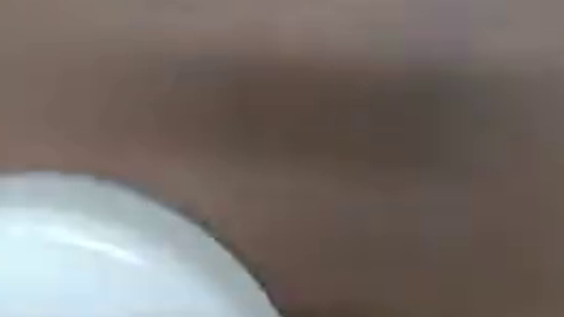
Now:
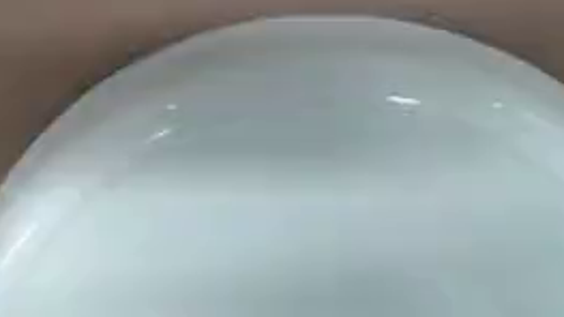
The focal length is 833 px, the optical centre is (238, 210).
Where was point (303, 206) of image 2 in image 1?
[46, 302]
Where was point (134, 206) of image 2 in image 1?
out of view
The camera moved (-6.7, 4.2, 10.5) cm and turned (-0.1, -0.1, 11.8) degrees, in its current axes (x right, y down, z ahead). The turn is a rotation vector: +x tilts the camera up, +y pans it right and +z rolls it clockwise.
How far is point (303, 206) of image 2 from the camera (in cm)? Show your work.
Same point in image 1: (46, 302)
Lens distortion: small
With the camera's turn undone = (46, 302) rotated by (0.1, 0.1, -11.8) degrees = (70, 338)
Parallax in x = 70 - 303 = -233 px
Pixels from centre = 70 - 238 = -168 px
Depth = (focal length * move right - pixels from centre * move ahead) / parallax = (833 * (-6.7) - (-168) * 10.5) / (-233) = (-5581.1 - (-1764)) / (-233) = -3817.1 / (-233) = 16.4 cm
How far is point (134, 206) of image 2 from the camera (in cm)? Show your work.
Same point in image 1: out of view, so can't triangulate
Depth by eye ≈ 16.7 cm
